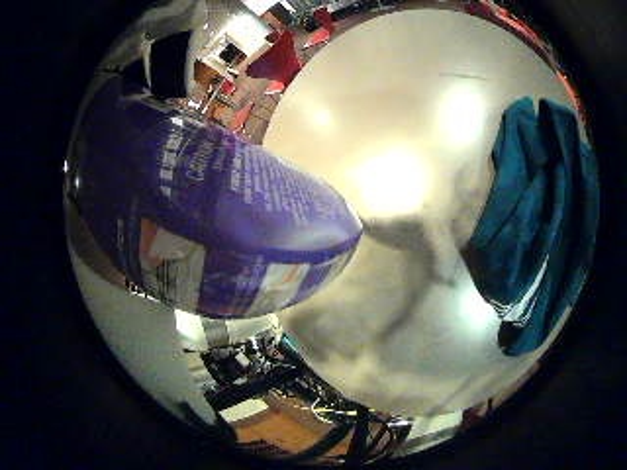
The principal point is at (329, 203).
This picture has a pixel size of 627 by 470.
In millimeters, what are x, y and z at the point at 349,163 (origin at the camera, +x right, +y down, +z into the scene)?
(21, -40, 180)

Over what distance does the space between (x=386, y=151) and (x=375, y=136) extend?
1.11 inches

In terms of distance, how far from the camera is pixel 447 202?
0.387ft

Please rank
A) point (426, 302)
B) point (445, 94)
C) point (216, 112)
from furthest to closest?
1. point (216, 112)
2. point (445, 94)
3. point (426, 302)

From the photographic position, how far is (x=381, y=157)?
0.162 meters

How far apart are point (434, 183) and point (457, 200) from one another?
29 mm

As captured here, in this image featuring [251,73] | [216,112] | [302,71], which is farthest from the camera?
[216,112]

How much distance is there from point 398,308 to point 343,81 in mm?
342

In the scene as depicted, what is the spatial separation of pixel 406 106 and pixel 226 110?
4122 mm

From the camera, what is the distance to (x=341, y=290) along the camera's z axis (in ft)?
0.479

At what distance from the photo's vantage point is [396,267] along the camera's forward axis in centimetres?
12.7

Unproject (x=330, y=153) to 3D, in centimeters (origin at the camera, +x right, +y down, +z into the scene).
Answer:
(-0.4, -5.8, 19.8)

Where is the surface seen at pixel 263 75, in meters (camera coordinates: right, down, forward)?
(-0.530, -0.918, 0.854)

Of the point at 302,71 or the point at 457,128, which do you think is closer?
the point at 457,128

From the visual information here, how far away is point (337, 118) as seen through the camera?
0.683ft

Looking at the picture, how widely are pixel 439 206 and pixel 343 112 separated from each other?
0.182 metres

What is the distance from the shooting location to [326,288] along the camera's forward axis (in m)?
0.155

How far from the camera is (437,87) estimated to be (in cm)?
14.3

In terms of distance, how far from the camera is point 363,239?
0.151 m

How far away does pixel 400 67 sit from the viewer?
0.178 meters

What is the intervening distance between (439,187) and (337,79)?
0.260 m

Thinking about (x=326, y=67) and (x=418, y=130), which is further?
(x=326, y=67)

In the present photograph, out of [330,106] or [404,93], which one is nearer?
[404,93]
